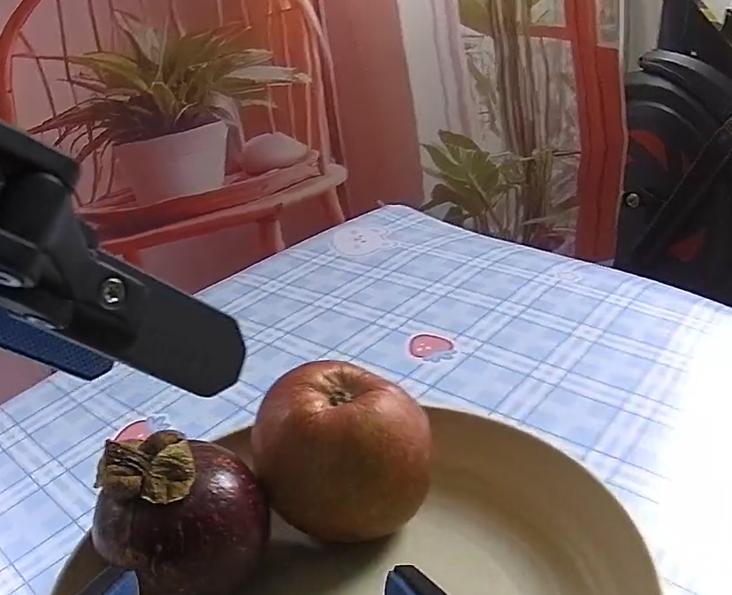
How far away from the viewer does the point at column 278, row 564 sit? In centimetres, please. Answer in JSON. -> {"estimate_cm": 22.0}
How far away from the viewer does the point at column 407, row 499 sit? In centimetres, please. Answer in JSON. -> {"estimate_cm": 21.4}
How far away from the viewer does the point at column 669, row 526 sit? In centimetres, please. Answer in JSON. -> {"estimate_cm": 22.8}
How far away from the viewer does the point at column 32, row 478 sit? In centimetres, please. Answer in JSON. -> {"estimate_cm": 28.9}
